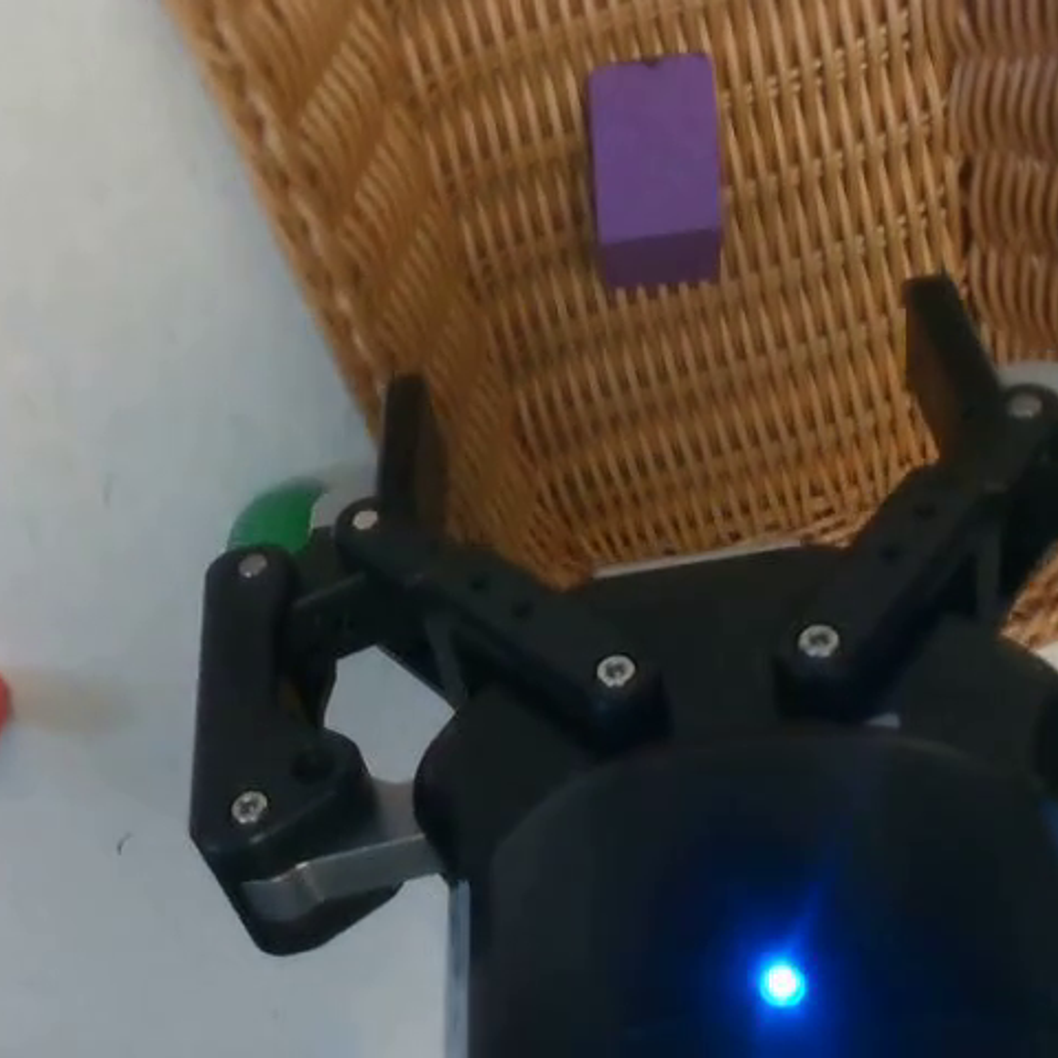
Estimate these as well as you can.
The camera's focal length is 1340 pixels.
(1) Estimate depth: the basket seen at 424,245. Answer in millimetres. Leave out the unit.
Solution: 341
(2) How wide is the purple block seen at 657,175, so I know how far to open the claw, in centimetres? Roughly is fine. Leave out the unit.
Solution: 3
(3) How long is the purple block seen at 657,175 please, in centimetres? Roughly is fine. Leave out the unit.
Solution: 6
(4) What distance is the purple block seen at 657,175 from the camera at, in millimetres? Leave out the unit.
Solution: 320
